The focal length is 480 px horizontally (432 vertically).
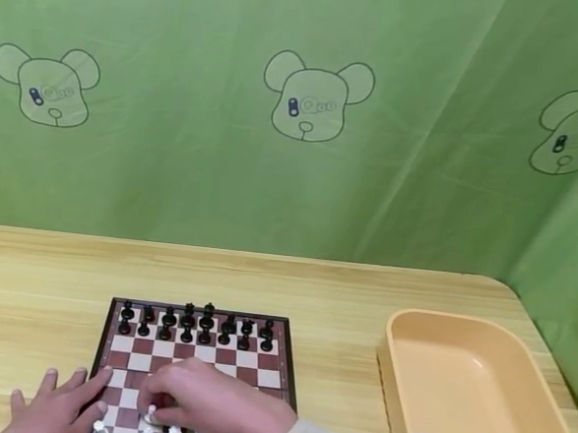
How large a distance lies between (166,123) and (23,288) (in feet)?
1.071

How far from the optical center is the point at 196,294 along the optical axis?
0.678 m

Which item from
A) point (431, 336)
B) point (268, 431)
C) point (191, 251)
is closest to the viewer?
point (268, 431)

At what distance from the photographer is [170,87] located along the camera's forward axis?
57.6 centimetres

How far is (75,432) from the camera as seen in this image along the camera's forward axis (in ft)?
1.313

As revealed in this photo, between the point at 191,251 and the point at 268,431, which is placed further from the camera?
the point at 191,251

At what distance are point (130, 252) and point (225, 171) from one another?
0.206m

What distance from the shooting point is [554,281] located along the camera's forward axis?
2.552 ft

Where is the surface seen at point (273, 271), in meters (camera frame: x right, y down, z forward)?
(-0.025, 0.095, 0.760)

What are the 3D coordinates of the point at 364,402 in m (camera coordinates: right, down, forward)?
(0.087, 0.245, 0.588)

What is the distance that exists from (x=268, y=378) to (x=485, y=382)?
270 mm

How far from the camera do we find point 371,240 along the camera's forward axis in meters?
0.784

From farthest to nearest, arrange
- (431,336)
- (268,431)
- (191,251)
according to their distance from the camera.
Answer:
(191,251)
(431,336)
(268,431)

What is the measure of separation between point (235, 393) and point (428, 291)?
1.515 feet

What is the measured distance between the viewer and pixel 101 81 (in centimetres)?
54.9

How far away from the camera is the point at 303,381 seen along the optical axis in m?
0.594

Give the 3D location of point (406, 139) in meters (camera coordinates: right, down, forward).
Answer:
(0.137, -0.103, 0.663)

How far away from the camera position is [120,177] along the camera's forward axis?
0.652m

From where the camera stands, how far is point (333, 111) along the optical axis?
2.023ft

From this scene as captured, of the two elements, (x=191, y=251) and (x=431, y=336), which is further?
(x=191, y=251)

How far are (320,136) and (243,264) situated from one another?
247 mm

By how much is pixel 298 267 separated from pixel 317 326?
5.17 inches
